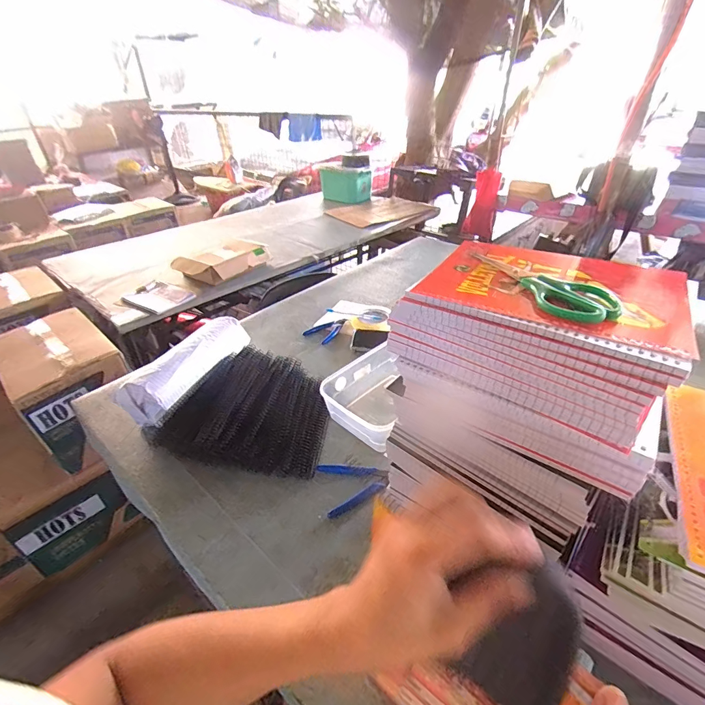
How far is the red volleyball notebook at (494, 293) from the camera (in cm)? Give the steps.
Opposite edges: (410, 289), (694, 337)
Actual span ≈ 24.6 cm
Apparent span = √((694 − 410)² + (337 − 289)²) = 288 px
Focal length ≈ 380 px
Distance = focal length × actual span ÷ apparent span = 380 × 24.6 ÷ 288 = 32.5 cm
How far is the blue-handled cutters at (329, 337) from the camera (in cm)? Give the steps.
Opposite edges: (302, 334), (343, 326)
Actual span ≈ 10.0 cm
Apparent span = √((343 − 302)² + (334 − 326)²) = 42 px
Distance = focal length × actual span ÷ apparent span = 380 × 10.0 ÷ 42 = 90.5 cm
